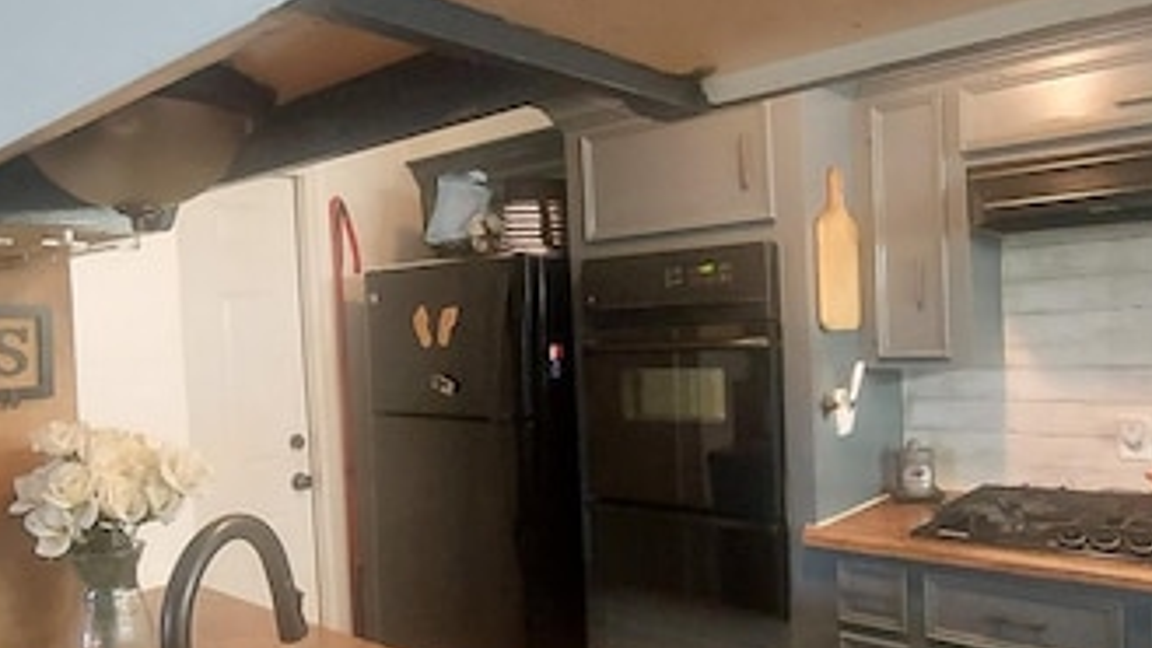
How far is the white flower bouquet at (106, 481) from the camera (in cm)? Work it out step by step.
Endpoints: (12, 485), (200, 485)
Actual size: about 28.2 cm
Size in pixels = 200 - 12 = 188 px
Focal length: about 860 px
Distance = focal length * actual size / size in pixels = 860 * 28.2 / 188 = 129.0 cm
